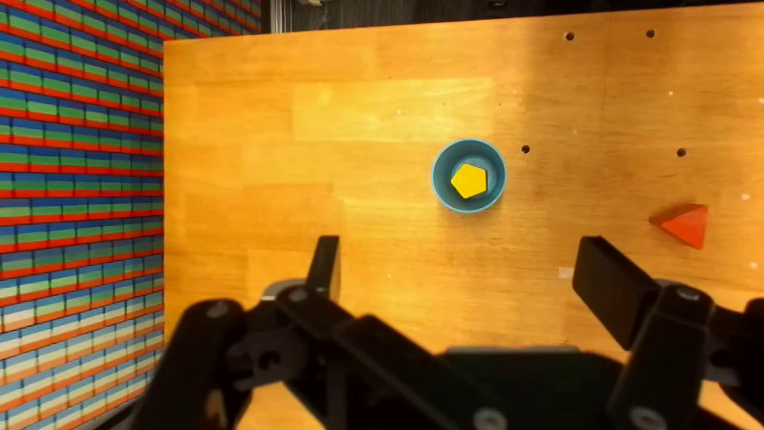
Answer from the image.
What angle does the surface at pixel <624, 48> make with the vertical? 90 deg
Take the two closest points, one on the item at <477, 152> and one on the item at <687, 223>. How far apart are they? 16 cm
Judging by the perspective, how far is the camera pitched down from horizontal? 73 deg
